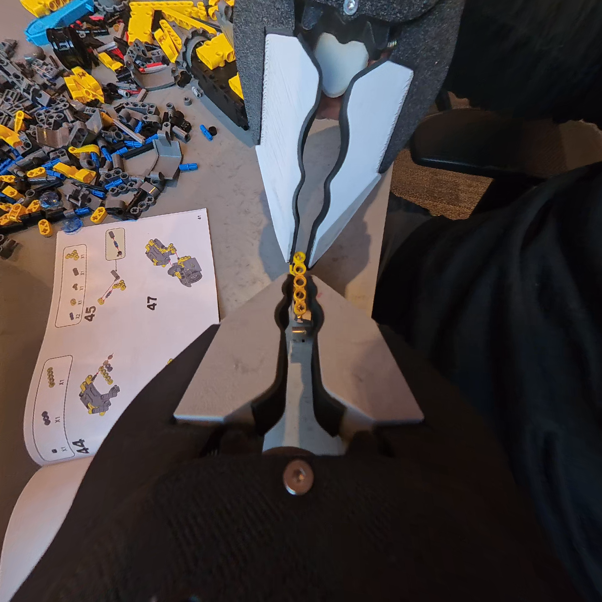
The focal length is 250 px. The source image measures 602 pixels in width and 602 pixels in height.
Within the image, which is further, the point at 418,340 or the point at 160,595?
the point at 418,340

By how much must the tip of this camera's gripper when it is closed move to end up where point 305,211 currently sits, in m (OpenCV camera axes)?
(0.004, -0.067, 0.079)

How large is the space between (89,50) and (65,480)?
40.2cm

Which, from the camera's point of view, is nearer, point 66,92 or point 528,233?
point 528,233

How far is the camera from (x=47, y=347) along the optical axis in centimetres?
18.3

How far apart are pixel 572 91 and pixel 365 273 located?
240mm

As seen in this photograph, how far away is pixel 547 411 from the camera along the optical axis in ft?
0.429

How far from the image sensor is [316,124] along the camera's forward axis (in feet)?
0.850

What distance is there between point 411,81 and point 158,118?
245 mm

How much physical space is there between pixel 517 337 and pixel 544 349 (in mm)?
13

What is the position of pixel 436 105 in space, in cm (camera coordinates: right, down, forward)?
(57.4, -82.7, 106.6)

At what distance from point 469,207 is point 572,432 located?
1165 millimetres

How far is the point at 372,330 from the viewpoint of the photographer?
0.305 feet

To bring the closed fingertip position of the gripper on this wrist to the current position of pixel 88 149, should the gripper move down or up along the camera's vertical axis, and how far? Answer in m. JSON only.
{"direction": "up", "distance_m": 0.124}

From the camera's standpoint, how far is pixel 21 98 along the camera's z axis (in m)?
0.246

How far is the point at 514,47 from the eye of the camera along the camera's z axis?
19.8cm

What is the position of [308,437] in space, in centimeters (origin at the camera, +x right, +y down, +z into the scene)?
(0.5, 9.7, 18.0)

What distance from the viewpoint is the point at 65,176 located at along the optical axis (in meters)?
0.228

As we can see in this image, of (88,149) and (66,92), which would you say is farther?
(66,92)

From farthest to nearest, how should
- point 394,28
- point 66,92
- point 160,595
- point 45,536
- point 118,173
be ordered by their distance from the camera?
point 66,92, point 118,173, point 45,536, point 394,28, point 160,595

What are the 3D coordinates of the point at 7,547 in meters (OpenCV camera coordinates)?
(-0.162, 0.137, 0.140)

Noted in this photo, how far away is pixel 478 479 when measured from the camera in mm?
53

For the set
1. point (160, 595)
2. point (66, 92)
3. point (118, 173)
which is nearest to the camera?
point (160, 595)

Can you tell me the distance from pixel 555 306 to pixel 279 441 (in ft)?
0.624

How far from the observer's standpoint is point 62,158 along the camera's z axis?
0.747 feet

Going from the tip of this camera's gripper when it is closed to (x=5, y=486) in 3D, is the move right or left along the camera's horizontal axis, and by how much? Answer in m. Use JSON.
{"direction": "left", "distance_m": 0.193}

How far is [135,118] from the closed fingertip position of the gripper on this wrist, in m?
0.245
